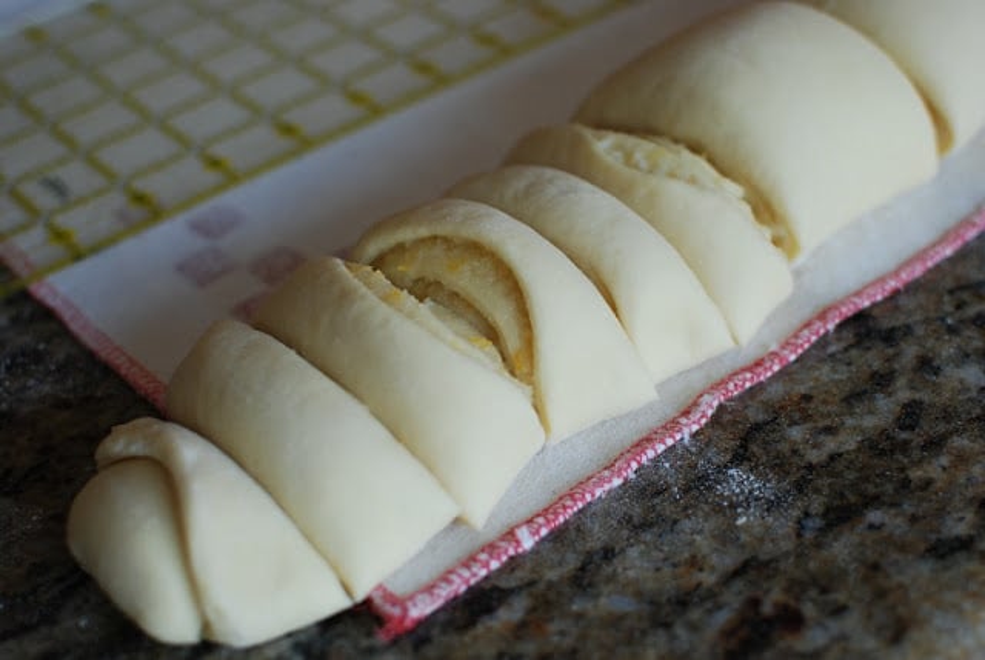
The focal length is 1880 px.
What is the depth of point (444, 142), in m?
0.638
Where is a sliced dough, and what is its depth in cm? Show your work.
Pixel: (519, 305)
Edge pixels: (402, 213), (642, 403)
Span in the image = √((642 − 402)² + (403 − 213)²) = 306 px
Actual span ≈ 7.8 cm
Depth = focal length × actual span / span in the image = 1880 × 7.8 / 306 = 47.9 cm
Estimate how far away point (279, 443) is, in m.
0.449
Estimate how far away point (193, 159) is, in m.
0.635
